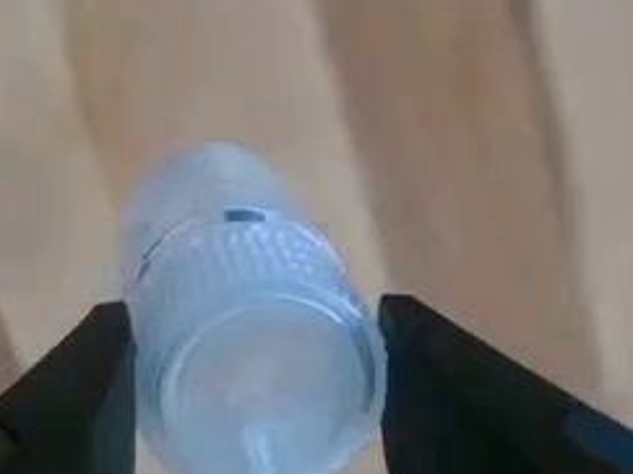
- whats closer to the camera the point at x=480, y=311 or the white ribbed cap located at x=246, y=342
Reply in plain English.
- Of the point at x=480, y=311 and the white ribbed cap located at x=246, y=342, the one in front from the camera's view is the white ribbed cap located at x=246, y=342.
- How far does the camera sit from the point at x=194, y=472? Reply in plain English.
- The point at x=194, y=472 lies at roughly 10.1 cm from the camera.
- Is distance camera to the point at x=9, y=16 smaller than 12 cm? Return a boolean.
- False
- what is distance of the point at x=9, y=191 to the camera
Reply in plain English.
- The photo places the point at x=9, y=191 at a depth of 18.1 cm.
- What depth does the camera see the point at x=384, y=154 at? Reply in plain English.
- The distance between the lens and the point at x=384, y=154 is 19.1 cm.
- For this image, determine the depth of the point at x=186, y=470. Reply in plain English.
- Along the camera's viewing axis, the point at x=186, y=470 is 10.1 cm out.
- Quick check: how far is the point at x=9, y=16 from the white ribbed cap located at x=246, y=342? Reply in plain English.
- Between the point at x=9, y=16 and the white ribbed cap located at x=246, y=342, the distance is 10.8 cm.
